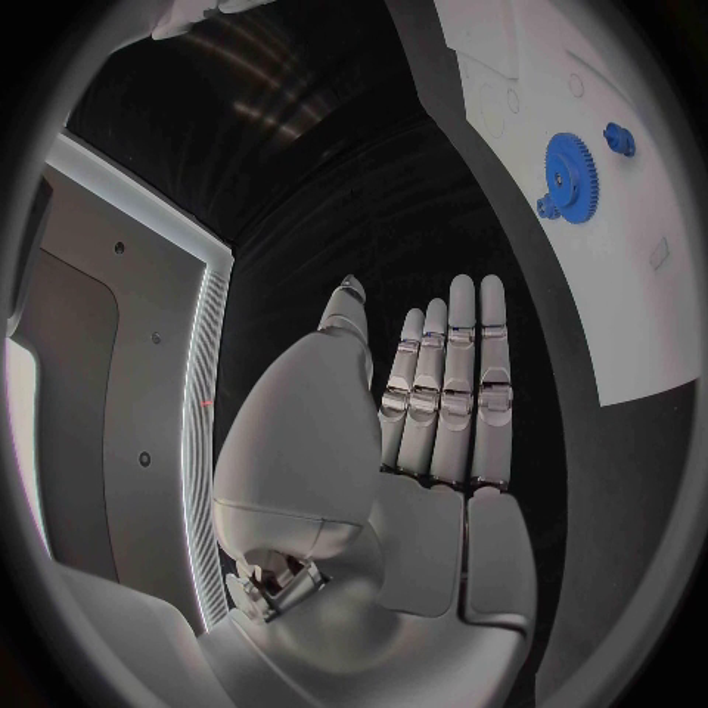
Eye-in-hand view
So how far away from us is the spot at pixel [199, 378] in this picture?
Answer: 1.122 m
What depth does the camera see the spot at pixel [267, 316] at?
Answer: 0.972 m
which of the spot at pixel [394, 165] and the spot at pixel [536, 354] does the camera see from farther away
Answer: The spot at pixel [394, 165]
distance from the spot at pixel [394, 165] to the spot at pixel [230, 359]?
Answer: 1.240 m
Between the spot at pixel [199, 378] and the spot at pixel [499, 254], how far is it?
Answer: 1.650 m
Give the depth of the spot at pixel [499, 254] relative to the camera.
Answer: 0.465 m
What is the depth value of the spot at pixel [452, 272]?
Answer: 0.535 m
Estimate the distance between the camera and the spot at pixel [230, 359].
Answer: 1.122 m
